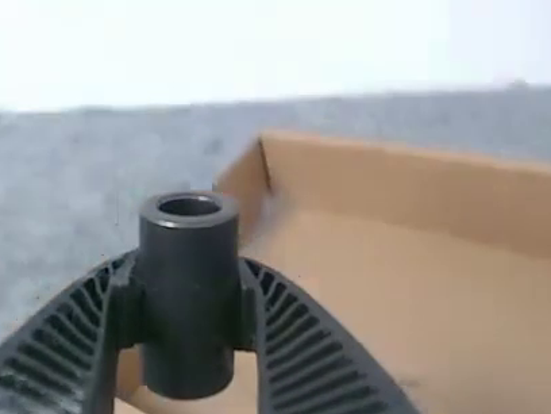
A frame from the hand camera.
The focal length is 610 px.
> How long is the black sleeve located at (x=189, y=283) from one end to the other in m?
0.04
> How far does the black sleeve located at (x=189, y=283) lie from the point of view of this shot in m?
0.11
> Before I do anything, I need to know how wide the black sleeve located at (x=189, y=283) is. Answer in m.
0.02
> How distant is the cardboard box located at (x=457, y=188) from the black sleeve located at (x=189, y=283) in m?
0.19
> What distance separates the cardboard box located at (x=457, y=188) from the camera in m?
0.27
